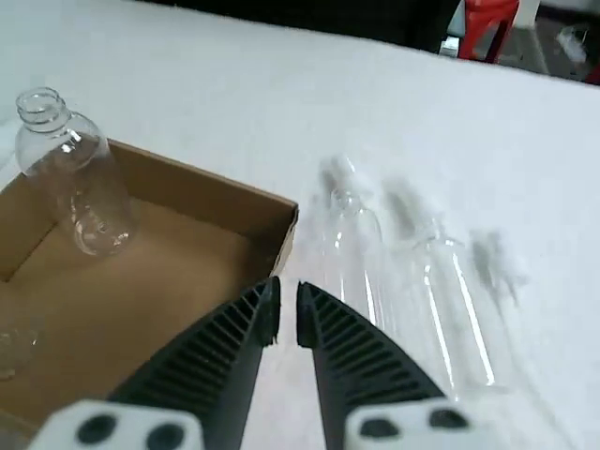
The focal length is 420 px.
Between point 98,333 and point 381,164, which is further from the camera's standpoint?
point 381,164

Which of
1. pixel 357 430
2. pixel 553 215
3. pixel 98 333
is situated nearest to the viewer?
pixel 357 430

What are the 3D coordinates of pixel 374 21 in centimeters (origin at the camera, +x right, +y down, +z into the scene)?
(8.7, -27.2, 56.4)

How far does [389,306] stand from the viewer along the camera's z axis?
0.898 ft

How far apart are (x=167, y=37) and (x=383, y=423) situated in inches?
16.24

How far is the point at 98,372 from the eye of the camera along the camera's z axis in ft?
0.775

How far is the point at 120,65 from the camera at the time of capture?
369 millimetres

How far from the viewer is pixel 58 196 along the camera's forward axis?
0.749 feet

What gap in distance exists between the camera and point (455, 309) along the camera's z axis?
0.277 m

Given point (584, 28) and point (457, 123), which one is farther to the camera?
point (584, 28)

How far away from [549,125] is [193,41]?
1.104 feet

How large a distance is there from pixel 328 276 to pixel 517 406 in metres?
0.135

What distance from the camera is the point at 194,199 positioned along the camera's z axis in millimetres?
280

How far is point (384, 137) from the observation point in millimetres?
355

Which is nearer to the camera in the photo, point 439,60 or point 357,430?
point 357,430

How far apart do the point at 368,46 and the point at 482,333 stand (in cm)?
29.4

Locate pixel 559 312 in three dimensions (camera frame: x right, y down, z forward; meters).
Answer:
(0.167, 0.058, 0.284)

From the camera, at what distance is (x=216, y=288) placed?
0.881 feet

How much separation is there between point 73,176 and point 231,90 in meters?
0.179

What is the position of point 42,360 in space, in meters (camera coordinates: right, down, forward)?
(-0.149, 0.076, 0.237)

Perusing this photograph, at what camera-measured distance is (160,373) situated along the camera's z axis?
0.279 ft

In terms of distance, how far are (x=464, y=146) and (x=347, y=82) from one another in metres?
0.119

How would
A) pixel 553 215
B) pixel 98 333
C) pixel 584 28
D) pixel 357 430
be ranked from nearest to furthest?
pixel 357 430 → pixel 98 333 → pixel 553 215 → pixel 584 28
